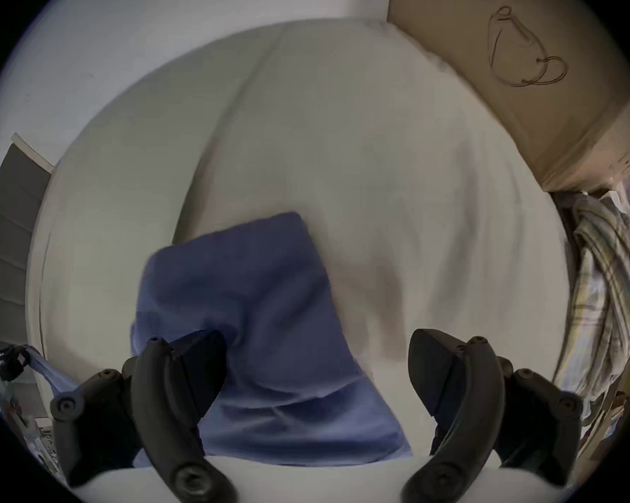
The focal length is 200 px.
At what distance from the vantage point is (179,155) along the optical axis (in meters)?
0.15

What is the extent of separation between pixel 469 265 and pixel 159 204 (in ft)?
0.79

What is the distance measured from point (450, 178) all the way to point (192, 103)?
0.925 feet

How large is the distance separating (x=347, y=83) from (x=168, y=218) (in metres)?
0.21

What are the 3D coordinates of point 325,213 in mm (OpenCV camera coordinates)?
(7, -23, 123)

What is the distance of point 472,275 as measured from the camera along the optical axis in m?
0.11

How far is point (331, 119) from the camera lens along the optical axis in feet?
0.47

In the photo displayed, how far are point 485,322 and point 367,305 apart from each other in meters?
0.09

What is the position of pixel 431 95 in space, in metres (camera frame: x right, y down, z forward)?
(0.125, -0.167, 0.149)

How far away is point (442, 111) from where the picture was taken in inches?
5.61

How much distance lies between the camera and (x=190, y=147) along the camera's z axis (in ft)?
0.48

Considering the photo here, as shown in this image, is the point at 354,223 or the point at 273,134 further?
the point at 273,134

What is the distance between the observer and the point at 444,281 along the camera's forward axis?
0.11 metres

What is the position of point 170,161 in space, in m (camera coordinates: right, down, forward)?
(-0.137, -0.083, 0.146)

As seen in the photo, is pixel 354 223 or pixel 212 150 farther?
pixel 212 150

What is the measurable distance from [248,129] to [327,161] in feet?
0.26

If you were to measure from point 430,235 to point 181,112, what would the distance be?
28.3cm

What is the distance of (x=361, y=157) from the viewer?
0.13 meters

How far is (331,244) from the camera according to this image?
0.386ft

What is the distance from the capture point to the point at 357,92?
15.1cm
